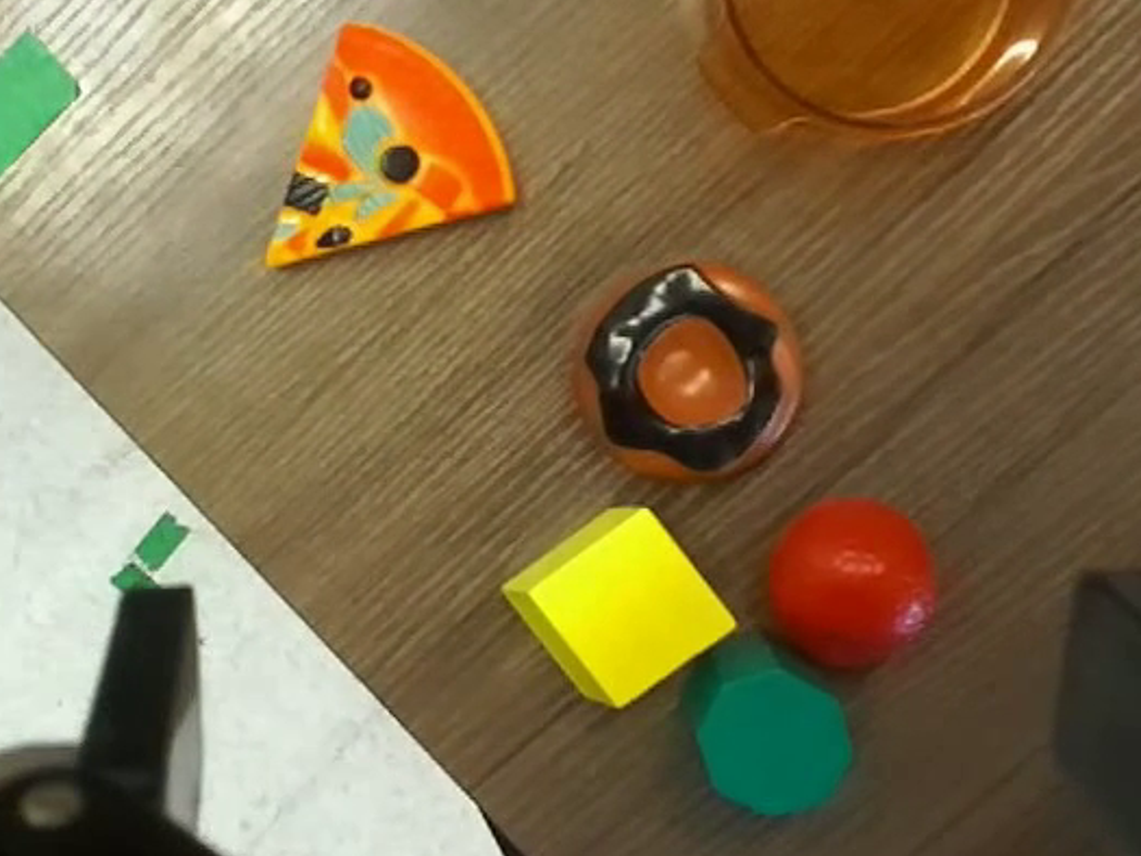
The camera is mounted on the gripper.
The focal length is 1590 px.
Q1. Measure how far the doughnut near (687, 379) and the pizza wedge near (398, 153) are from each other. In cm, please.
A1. It's about 9.7 cm.

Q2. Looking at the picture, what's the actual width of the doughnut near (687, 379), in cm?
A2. I'd say 5.7 cm.

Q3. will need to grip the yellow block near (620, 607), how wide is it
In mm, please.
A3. Approximately 46 mm.

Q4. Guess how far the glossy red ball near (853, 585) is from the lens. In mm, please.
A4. It's roughly 408 mm from the lens.

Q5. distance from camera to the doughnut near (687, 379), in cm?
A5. I'd say 41.5 cm.

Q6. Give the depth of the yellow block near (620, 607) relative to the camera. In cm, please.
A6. That's 42.3 cm.

